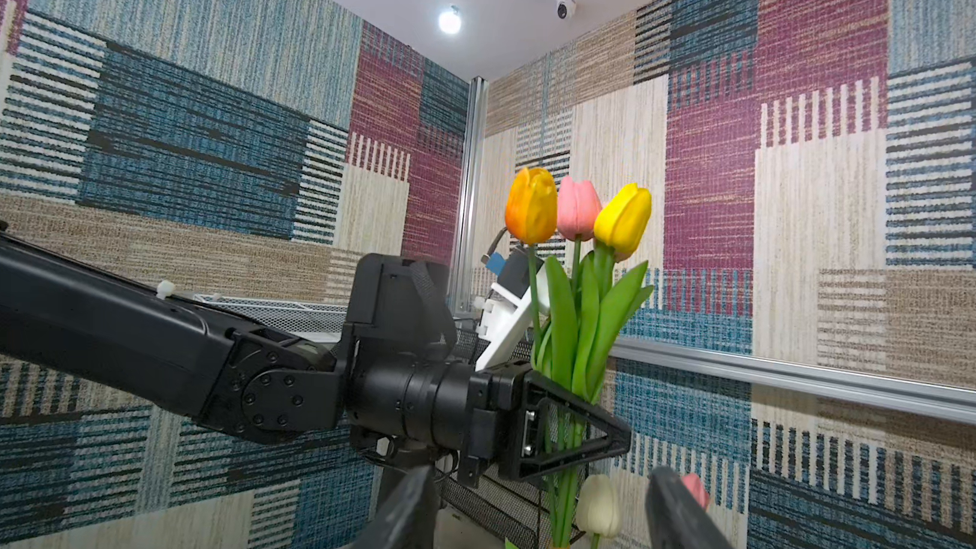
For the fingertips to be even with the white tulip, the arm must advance 13.7 centimeters.
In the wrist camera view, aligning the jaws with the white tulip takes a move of 4.6 centimeters right and 21.2 centimeters down.
